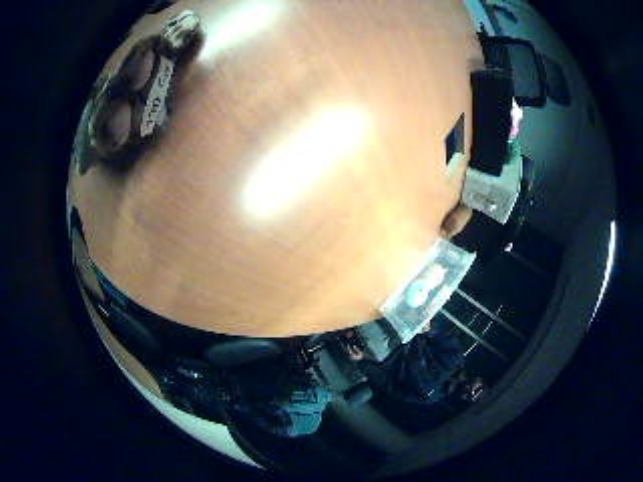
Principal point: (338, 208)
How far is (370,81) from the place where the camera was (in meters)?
0.13

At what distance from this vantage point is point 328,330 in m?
0.36

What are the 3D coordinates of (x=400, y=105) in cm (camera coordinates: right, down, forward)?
(8.6, -13.5, 16.7)

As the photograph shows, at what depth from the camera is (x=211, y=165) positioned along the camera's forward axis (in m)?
0.09

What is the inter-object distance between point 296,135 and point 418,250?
0.54 metres

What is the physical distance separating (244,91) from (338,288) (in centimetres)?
31.9

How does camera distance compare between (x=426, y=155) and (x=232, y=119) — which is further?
(x=426, y=155)

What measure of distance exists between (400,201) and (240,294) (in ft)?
0.95

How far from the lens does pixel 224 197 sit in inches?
4.20

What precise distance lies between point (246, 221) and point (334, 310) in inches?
12.15

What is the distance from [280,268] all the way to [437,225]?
569 millimetres

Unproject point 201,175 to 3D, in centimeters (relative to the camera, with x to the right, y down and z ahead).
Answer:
(-10.6, -2.3, 8.9)

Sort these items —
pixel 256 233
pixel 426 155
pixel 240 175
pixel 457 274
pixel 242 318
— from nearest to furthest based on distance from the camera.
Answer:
pixel 240 175, pixel 256 233, pixel 242 318, pixel 426 155, pixel 457 274

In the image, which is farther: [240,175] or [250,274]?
[250,274]

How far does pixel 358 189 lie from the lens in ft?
0.62

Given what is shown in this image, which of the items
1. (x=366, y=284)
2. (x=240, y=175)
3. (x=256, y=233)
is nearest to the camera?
(x=240, y=175)

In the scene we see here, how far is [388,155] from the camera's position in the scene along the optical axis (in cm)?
19.3

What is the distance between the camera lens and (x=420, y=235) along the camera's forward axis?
0.42m

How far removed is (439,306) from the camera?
0.41 metres

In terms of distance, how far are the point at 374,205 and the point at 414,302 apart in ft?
1.68

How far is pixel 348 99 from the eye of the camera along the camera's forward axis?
0.423 ft

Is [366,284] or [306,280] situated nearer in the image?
[306,280]

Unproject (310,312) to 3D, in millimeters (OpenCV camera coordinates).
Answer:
(-53, 214, 257)
